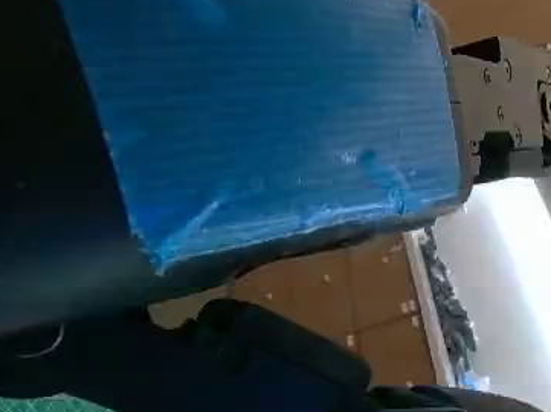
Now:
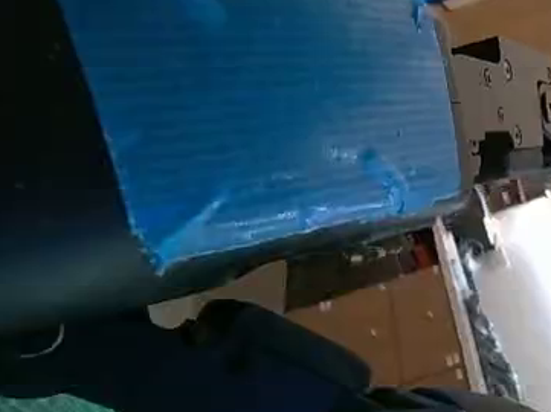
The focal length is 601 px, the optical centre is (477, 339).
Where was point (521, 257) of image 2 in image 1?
[481, 203]
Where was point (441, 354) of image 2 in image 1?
[397, 302]
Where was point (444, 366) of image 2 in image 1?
[400, 313]
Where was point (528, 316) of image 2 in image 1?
[486, 264]
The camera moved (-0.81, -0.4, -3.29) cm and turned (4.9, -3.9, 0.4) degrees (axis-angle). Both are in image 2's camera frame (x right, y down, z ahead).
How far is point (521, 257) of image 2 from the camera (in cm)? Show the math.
Match in image 1: (481, 203)
Lens distortion: small
Corrected for the turn = (481, 203) rotated by (-4.9, 3.9, -0.4) degrees = (521, 256)
Shift in y = 256 − 257 = -1 px, too small to triangulate
Estimated depth ≈ 322.0 cm
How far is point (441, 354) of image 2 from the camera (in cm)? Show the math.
Match in image 1: (397, 302)
Lens distortion: small
Corrected for the turn = (397, 302) rotated by (-4.9, 3.9, -0.4) degrees = (438, 354)
Shift in x = 438 − 441 = -3 px, too small to triangulate
Estimated depth ≈ 259.8 cm
